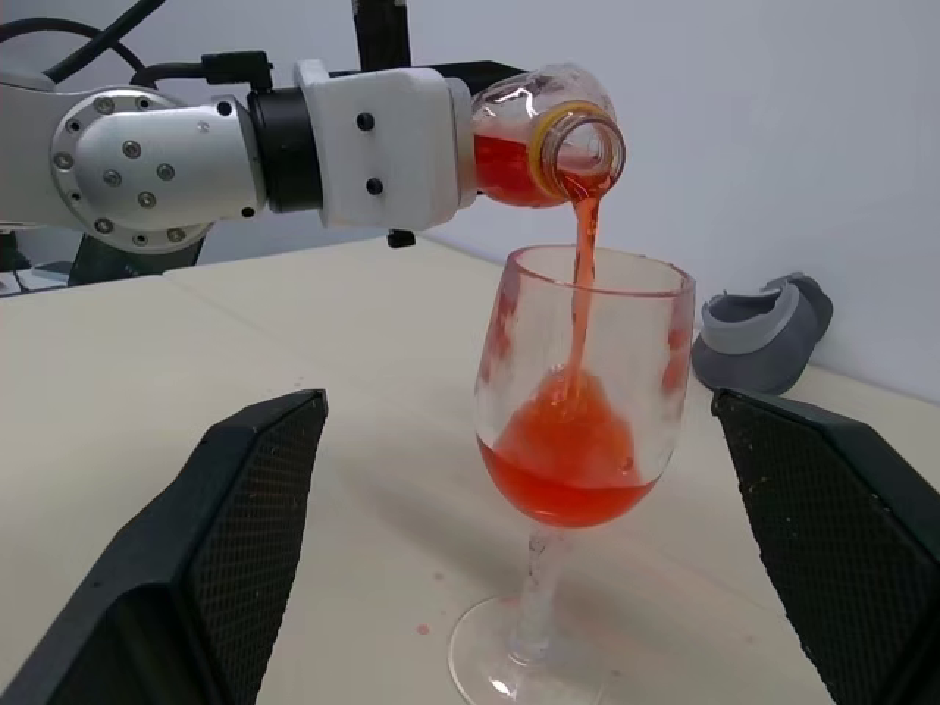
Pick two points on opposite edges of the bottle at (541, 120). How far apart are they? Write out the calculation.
True span ≈ 4.9 cm
Endpoints: (532, 72), (559, 203)
Apparent span = sqrt((559 - 532)^2 + (203 - 72)^2) = 134 px
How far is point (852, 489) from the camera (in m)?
0.07
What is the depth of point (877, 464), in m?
0.07
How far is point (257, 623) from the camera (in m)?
0.07
